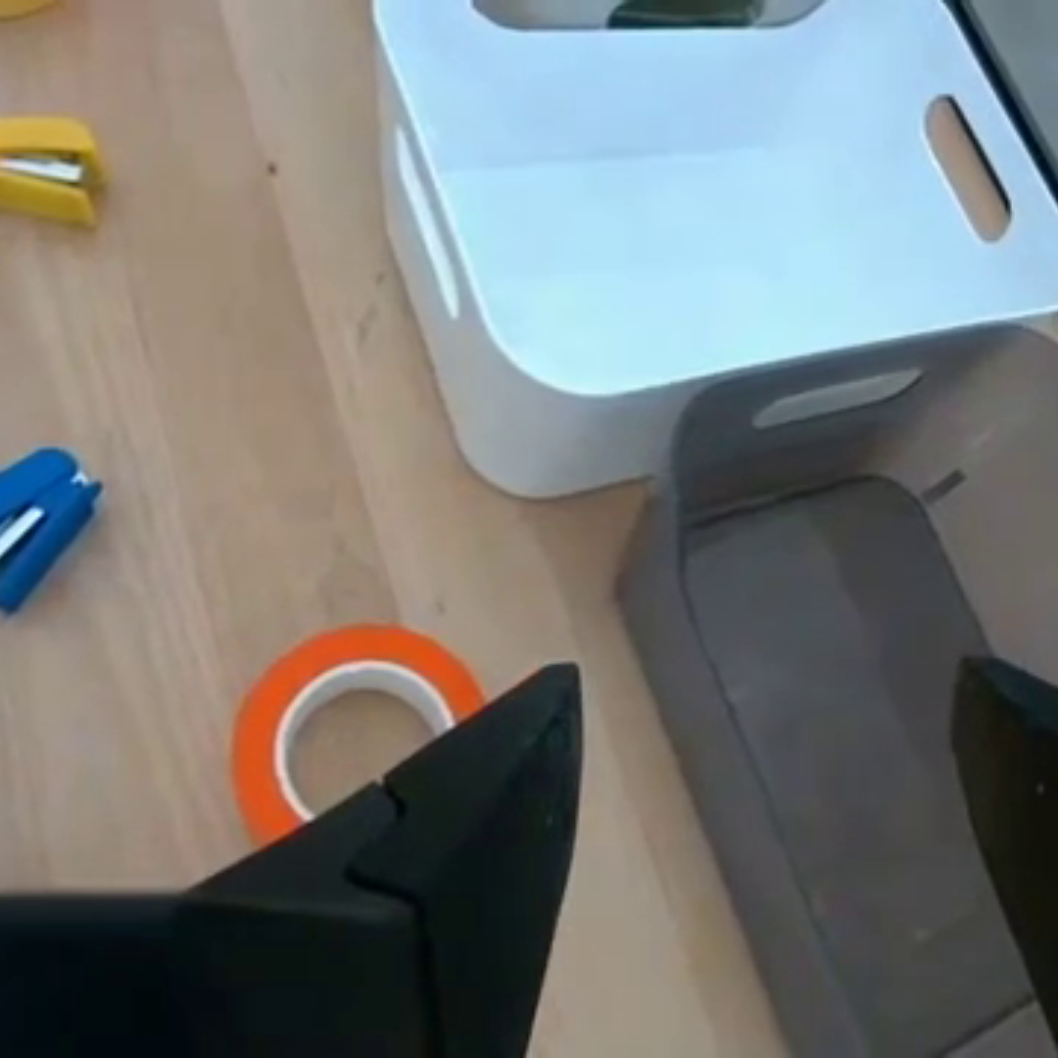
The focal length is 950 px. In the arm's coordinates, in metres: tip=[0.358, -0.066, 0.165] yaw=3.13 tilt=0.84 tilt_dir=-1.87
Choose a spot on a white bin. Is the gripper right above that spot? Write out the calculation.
White bin: pixel (680, 221)
Spot straight below the gripper: (523, 857)
Gap right in the image ≈ 0.041 m
Gap up in the image ≈ 0.225 m
Image right, in the arm's axes = (cos(yaw), sin(yaw)) = (cos(3.13), sin(3.13)) = (-1.000, 0.012)
Image up, in the arm's axes = (-sin(yaw), cos(yaw)) = (-0.012, -1.000)
Move = gap right × image right + gap up × image up = 0.041 × (-1.000, 0.012) + 0.225 × (-0.012, -1.000) = (-0.044, -0.225) m
Target = tip + move = (0.358, -0.066) + (-0.044, -0.225) = (0.314, -0.291) m
Distance to move = √((-0.044)² + (-0.225)²) = 0.229 m
Lined up (within 0.02 m)? 0.229 ≥ 0.02, so no
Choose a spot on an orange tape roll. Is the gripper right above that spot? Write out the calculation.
Orange tape roll: pixel (386, 659)
Spot straight below the gripper: (523, 857)
Gap right in the image ≈ -0.043 m
Gap up in the image ≈ 0.044 m
Image right, in the arm's axes = (cos(yaw), sin(yaw)) = (cos(3.13), sin(3.13)) = (-1.000, 0.012)
Image up, in the arm's axes = (-sin(yaw), cos(yaw)) = (-0.012, -1.000)
Move = gap right × image right + gap up × image up = -0.043 × (-1.000, 0.012) + 0.044 × (-0.012, -1.000) = (0.042, -0.045) m
Target = tip + move = (0.358, -0.066) + (0.042, -0.045) = (0.400, -0.111) m
Distance to move = √(0.042² + (-0.045)²) = 0.062 m
Lined up (within 0.02 m)? 0.062 ≥ 0.02, so no
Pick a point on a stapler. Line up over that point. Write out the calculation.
Stapler: pixel (1, 527)
Spot straight below the gripper: (523, 857)
Gap right in the image ≈ -0.137 m
Gap up in the image ≈ 0.069 m
Image right, in the arm's axes = (cos(yaw), sin(yaw)) = (cos(3.13), sin(3.13)) = (-1.000, 0.012)
Image up, in the arm's axes = (-sin(yaw), cos(yaw)) = (-0.012, -1.000)
Move = gap right × image right + gap up × image up = -0.137 × (-1.000, 0.012) + 0.069 × (-0.012, -1.000) = (0.136, -0.071) m
Target = tip + move = (0.358, -0.066) + (0.136, -0.071) = (0.494, -0.137) m
Distance to move = √(0.136² + (-0.071)²) = 0.153 m
Already lined up (within 0.02 m)? 0.153 ≥ 0.02, so no
